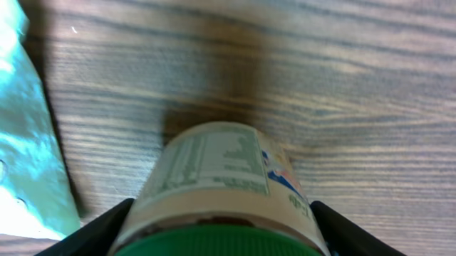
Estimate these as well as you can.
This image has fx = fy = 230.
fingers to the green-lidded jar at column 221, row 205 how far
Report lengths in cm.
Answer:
3.8cm.
